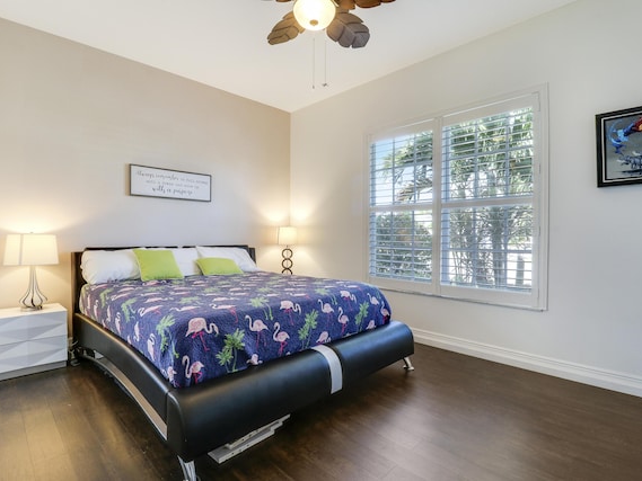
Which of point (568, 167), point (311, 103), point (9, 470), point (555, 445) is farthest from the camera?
point (311, 103)

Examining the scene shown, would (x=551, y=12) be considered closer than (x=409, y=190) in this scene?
Yes

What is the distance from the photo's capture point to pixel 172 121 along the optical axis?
369 cm

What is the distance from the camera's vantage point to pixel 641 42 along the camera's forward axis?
2403mm

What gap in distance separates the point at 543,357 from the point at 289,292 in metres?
2.13

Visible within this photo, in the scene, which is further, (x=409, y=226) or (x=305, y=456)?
(x=409, y=226)

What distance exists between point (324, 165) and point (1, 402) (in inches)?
149

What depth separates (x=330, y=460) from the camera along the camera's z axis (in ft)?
5.38

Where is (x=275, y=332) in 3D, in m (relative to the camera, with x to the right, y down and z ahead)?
(-0.26, 0.53, 1.92)

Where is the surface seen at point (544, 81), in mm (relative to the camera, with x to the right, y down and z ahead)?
(1767, -1264, 2775)

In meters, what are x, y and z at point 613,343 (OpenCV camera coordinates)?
(2.07, 0.73, 2.50)

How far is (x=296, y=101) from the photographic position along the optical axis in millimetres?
4571

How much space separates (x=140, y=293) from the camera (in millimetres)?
2312

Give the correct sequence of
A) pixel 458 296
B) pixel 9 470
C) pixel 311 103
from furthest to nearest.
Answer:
pixel 311 103 > pixel 458 296 > pixel 9 470

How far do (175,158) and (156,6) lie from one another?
150 cm

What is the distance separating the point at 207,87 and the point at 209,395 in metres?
3.65

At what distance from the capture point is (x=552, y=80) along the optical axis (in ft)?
9.00

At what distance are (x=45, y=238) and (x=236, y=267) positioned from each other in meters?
1.65

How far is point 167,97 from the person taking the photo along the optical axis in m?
3.64

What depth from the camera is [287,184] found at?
492cm

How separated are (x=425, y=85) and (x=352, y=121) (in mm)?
952

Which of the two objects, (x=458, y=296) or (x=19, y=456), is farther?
(x=458, y=296)

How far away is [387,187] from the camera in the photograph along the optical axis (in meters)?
3.80
